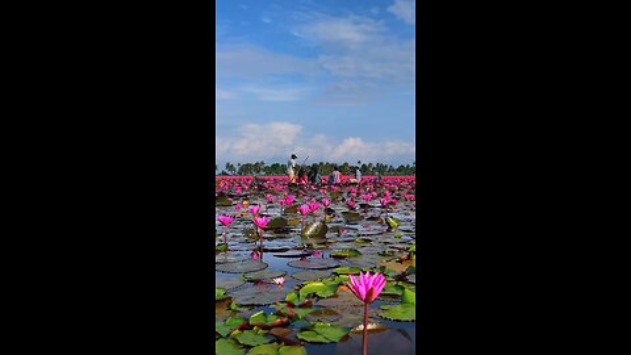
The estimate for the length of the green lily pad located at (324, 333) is 0.7 ft.
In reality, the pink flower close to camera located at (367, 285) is 0.4 ft wide.
